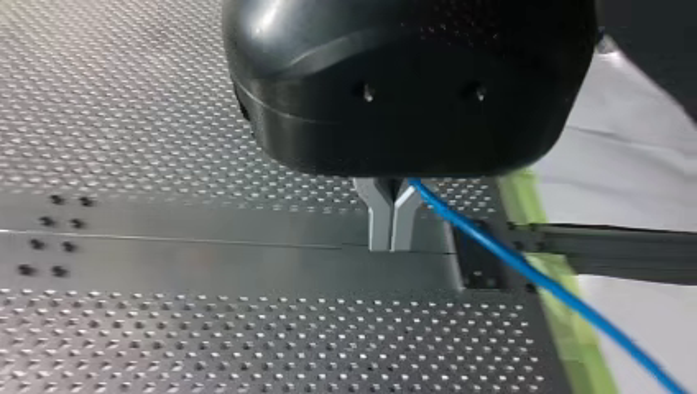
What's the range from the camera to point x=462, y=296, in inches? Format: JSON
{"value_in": 21.7}

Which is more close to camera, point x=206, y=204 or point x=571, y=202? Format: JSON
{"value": "point x=206, y=204"}

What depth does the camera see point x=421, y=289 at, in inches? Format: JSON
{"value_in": 21.6}

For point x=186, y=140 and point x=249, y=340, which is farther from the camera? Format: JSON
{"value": "point x=186, y=140"}

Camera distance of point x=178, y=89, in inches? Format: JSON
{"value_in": 27.3}

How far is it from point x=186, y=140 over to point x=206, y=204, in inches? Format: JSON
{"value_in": 4.3}

